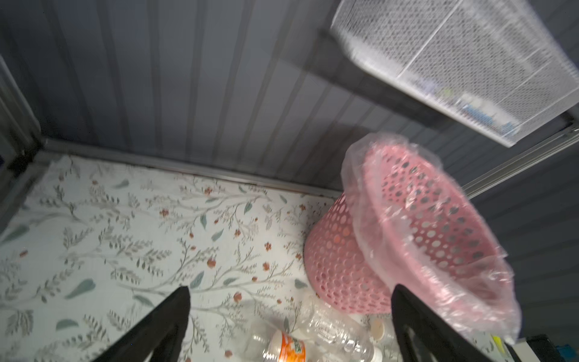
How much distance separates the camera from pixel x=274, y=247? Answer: From the lens, pixel x=274, y=247 is about 0.445 m away.
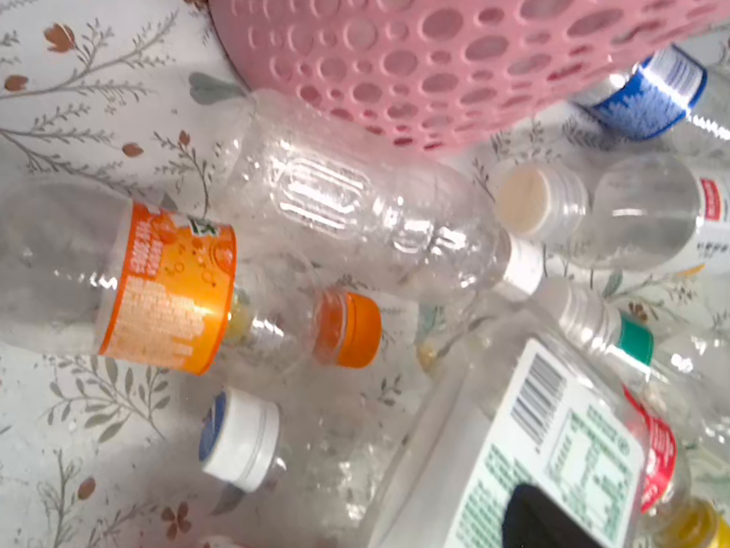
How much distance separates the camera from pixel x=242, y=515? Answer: From the lens, pixel x=242, y=515 is about 0.252 m away.
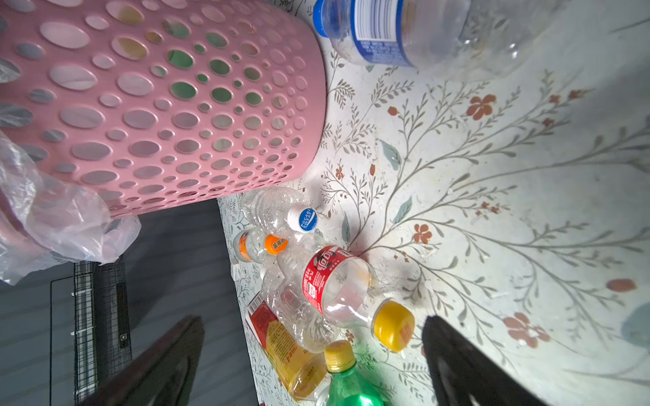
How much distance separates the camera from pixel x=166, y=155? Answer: From the lens, pixel x=166, y=155 is about 0.175 m away.
